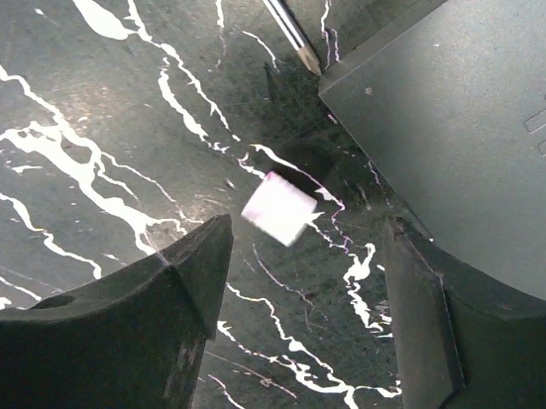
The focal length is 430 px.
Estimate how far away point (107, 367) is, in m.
0.06
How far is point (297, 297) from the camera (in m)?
0.20
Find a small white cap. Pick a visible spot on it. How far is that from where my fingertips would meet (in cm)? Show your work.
Where the fingertips would meet: at (305, 226), depth ≈ 14.9 cm
Small white cap: at (278, 210), depth ≈ 16.4 cm
Forward = object depth - fingertip depth = 16.4 - 14.9 = 1.5 cm
Right of the fingertips ≈ -1.1 cm
Down from the fingertips ≈ -0.4 cm
Straight-line distance = √(forward² + right² + down²) = √(1.5² + (-1.1)² + (-0.4)²) = 1.9 cm
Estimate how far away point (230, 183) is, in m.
0.17
